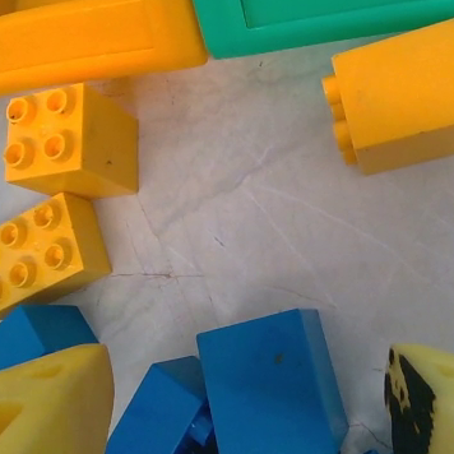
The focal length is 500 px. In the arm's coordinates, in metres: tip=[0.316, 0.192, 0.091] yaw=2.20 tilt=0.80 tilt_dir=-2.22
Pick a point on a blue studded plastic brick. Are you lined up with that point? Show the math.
Blue studded plastic brick: at (265, 390)
Where the gripper would land if lowered straight down: (297, 359)
Error right in the image ≈ -0.009 m
Error up in the image ≈ -0.008 m
Image right, in the arm's axes = (cos(yaw), sin(yaw)) = (cos(2.20), sin(2.20)) = (-0.589, 0.808)
Image up, in the arm's axes = (-sin(yaw), cos(yaw)) = (-0.808, -0.589)
Move = error right × image right + error up × image up = -0.009 × (-0.589, 0.808) + (-0.008) × (-0.808, -0.589) = (0.012, -0.003) m
New position = tip + move = (0.316, 0.192) + (0.012, -0.003) = (0.328, 0.189) m
Distance to move = √(0.012² + (-0.003)²) = 0.012 m
Lined up (within 0.02 m)? 0.012 < 0.02, so yes
